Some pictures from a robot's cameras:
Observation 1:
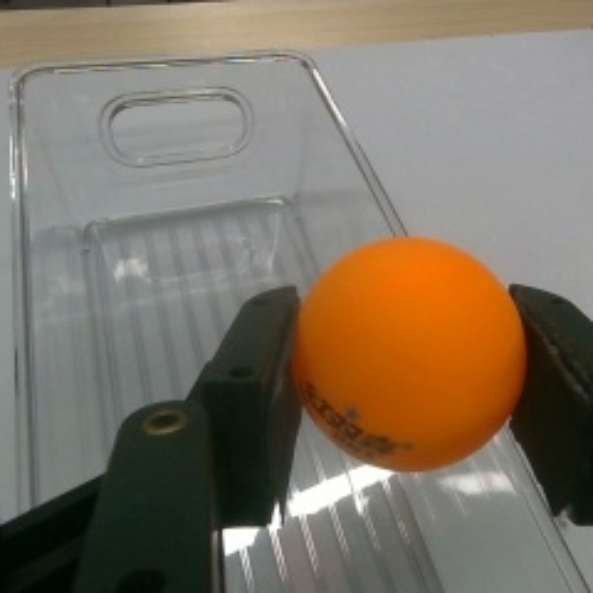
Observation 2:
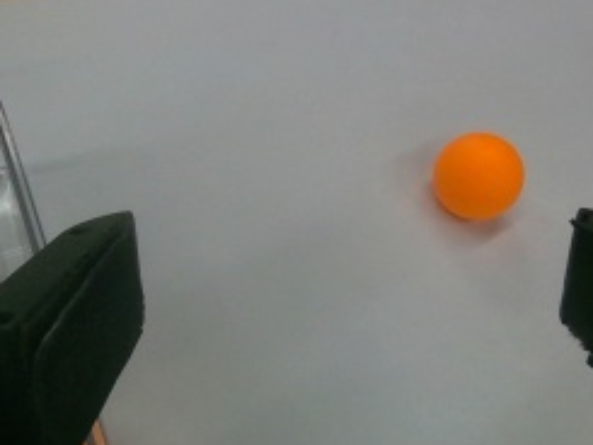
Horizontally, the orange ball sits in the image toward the right.
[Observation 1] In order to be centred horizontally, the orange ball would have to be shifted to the left.
